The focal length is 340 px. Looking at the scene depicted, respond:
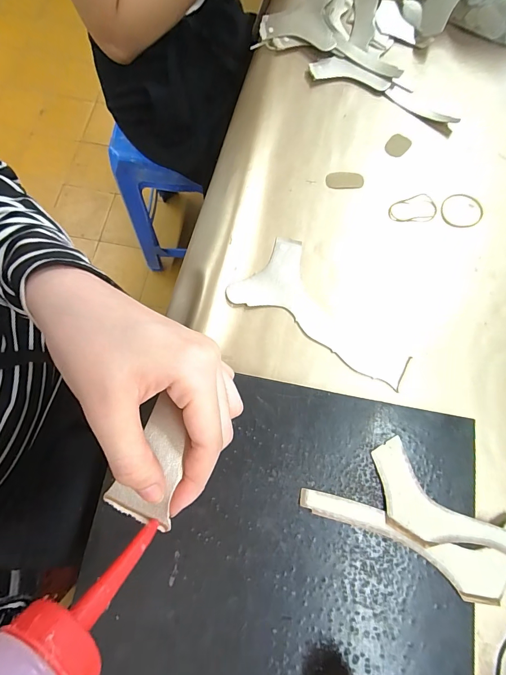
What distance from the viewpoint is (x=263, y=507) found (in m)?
0.276

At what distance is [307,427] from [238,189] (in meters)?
0.267

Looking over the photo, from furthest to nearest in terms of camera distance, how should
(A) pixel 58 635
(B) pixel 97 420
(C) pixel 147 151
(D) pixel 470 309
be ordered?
(C) pixel 147 151 → (D) pixel 470 309 → (B) pixel 97 420 → (A) pixel 58 635

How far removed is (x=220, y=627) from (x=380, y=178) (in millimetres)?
447

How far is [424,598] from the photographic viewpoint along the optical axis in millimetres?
258

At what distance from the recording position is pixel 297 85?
417 mm

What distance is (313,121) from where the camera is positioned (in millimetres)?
399

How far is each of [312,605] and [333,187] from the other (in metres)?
0.394

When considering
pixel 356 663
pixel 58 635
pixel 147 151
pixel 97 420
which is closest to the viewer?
pixel 58 635

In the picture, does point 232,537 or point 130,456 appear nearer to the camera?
point 130,456

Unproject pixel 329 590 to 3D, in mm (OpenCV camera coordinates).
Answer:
(59, 194, 261)

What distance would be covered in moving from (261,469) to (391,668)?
0.541 feet

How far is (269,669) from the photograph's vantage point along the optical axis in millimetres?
248

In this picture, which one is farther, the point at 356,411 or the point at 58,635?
the point at 356,411

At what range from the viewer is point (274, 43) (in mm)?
430

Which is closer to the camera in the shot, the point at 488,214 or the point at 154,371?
the point at 154,371

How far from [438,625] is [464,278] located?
0.303 metres

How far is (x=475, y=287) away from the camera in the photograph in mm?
348

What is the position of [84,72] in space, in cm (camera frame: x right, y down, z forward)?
(-62.7, -98.6, 126.6)

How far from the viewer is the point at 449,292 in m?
0.347

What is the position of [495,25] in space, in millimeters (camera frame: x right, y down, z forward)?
(293, -377, 410)

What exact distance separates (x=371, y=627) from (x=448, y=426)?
16.6cm

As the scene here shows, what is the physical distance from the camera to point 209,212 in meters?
0.384
